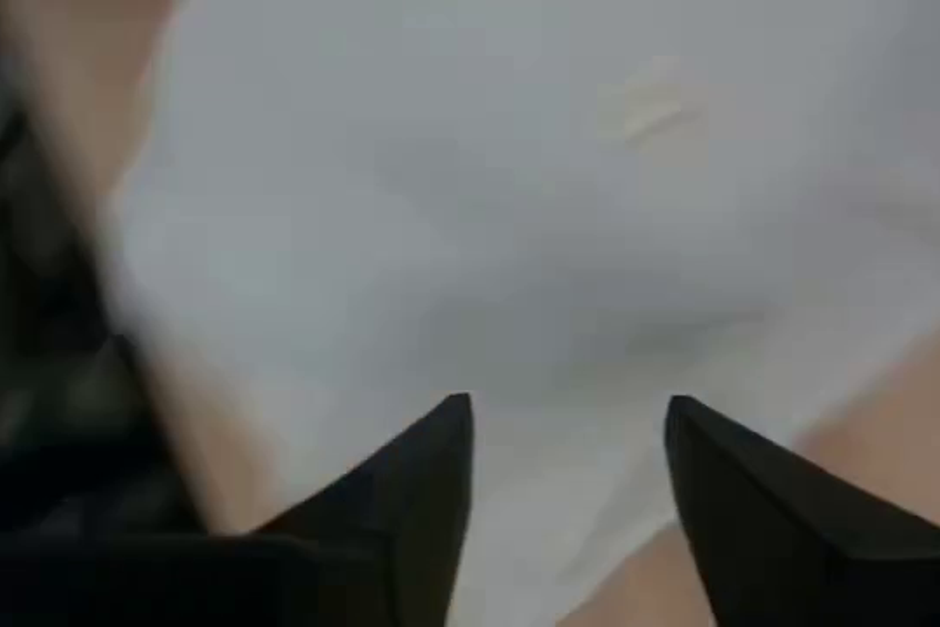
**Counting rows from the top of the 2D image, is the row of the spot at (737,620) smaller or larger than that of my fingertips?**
larger

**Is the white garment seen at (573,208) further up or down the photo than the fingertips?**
up

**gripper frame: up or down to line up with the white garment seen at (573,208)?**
up

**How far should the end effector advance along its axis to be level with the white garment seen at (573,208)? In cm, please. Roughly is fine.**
11cm

